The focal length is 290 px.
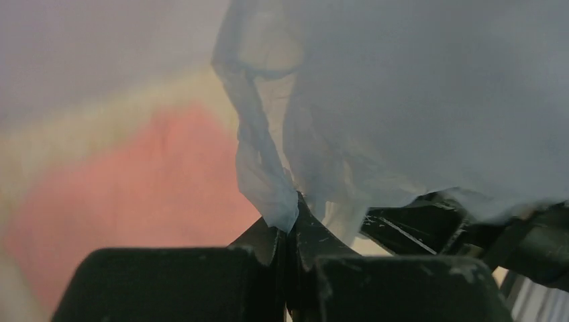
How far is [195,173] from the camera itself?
492mm

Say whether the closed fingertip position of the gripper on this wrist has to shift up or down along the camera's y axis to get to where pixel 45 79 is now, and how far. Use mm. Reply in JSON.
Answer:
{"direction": "up", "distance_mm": 137}

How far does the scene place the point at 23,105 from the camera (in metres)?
0.42

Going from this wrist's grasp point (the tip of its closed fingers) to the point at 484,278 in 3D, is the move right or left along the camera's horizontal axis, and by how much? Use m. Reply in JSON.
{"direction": "right", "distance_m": 0.023}

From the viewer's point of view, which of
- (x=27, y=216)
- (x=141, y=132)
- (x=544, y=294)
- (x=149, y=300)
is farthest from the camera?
(x=544, y=294)

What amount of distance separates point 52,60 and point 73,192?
0.19 meters

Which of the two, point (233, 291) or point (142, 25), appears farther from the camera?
point (142, 25)

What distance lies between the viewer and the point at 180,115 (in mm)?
584

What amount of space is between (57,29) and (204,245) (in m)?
0.35

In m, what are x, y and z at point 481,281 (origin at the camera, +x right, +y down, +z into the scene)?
(0.022, 0.014, 0.033)

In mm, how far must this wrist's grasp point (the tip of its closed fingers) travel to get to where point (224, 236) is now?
336

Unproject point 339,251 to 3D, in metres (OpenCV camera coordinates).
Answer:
(0.014, 0.025, 0.079)

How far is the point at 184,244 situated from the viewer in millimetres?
430

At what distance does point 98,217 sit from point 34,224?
3.08 inches

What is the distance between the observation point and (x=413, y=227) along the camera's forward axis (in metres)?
0.22

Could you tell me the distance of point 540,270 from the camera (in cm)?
18.3

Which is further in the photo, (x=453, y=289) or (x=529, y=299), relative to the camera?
(x=529, y=299)

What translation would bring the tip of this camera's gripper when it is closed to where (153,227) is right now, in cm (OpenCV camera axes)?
(-20.3, 8.0, 28.1)

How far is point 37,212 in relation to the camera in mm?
404

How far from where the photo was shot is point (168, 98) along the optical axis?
597 millimetres

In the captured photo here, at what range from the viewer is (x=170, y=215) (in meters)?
0.45

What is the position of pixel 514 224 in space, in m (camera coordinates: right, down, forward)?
(0.145, 0.041, 0.184)

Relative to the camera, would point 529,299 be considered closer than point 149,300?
No

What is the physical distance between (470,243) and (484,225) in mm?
16

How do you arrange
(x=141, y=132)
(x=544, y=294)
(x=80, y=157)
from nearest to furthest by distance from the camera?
1. (x=80, y=157)
2. (x=141, y=132)
3. (x=544, y=294)

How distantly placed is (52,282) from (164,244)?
0.439 feet

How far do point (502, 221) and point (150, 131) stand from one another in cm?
54.3
